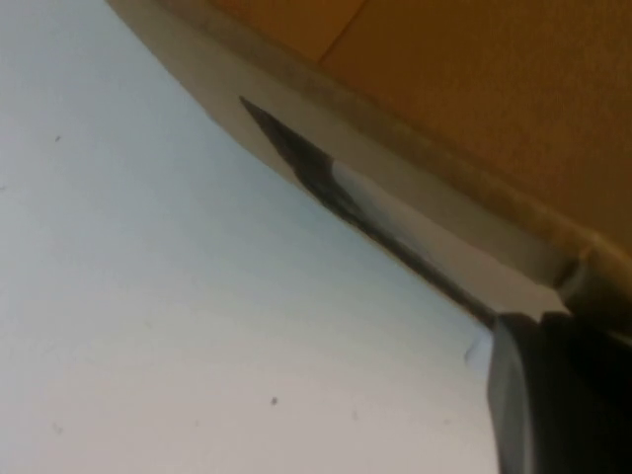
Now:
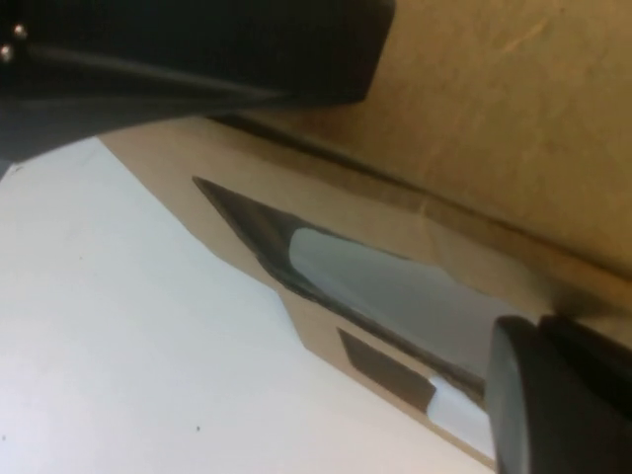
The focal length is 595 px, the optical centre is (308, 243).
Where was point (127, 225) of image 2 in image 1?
out of view
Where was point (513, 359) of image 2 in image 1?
on the gripper
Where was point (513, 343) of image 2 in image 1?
on the gripper
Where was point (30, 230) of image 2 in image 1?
out of view
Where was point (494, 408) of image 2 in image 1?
on the gripper
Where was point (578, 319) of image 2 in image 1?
on the gripper
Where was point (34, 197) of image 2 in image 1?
out of view
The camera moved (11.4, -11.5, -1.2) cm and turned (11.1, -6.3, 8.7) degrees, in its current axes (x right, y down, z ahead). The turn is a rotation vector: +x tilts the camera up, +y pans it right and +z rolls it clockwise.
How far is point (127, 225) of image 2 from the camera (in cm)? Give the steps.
Same point in image 1: out of view, so can't triangulate
Depth ≈ 55.2 cm
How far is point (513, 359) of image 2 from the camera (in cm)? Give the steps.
Same point in image 1: it moves with the camera, so can't triangulate
Depth ≈ 9.8 cm
